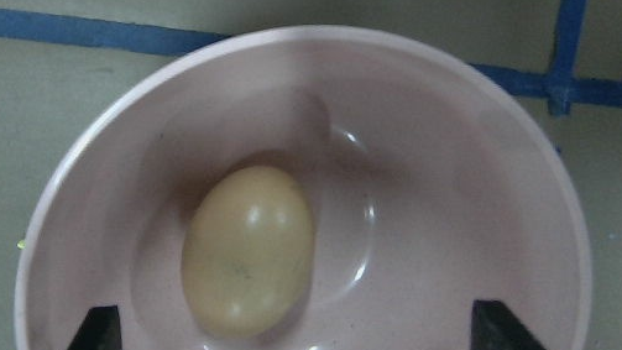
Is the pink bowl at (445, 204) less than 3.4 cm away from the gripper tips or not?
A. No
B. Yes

A

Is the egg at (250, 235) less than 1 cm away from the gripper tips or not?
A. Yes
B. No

B

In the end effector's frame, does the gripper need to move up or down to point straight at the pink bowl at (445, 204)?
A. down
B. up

B

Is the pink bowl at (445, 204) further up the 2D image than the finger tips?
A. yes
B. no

A

